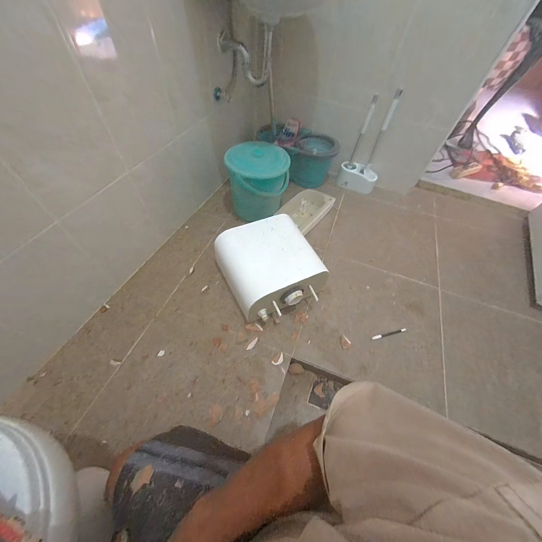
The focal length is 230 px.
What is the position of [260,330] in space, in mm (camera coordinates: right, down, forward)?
(-38, 208, 823)

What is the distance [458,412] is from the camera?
0.727 m

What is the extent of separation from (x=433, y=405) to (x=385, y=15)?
1393 millimetres

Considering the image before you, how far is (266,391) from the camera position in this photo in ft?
2.334

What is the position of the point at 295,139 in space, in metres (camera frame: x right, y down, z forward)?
(0.130, -0.710, 1.260)

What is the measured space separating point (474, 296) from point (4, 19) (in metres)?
1.574

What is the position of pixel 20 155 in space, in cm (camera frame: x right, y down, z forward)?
(-55.7, -25.6, 51.9)

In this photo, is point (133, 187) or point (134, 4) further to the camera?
point (133, 187)

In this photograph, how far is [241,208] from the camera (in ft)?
3.419

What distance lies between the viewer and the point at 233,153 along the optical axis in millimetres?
942

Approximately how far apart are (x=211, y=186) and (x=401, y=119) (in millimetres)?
960

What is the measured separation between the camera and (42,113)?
0.533m

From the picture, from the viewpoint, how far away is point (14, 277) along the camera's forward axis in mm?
585

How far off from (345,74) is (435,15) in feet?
1.104

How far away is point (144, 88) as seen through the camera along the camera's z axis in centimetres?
70.3

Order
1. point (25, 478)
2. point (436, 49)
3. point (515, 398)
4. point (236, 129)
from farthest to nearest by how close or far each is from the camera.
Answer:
point (236, 129)
point (436, 49)
point (515, 398)
point (25, 478)

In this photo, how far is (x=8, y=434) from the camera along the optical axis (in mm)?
313

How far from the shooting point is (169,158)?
2.915ft

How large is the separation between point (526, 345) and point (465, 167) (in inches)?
40.41

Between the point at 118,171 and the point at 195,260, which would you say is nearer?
the point at 118,171

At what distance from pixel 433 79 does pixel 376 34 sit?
292 mm

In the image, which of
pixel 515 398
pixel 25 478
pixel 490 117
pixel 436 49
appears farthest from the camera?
pixel 490 117
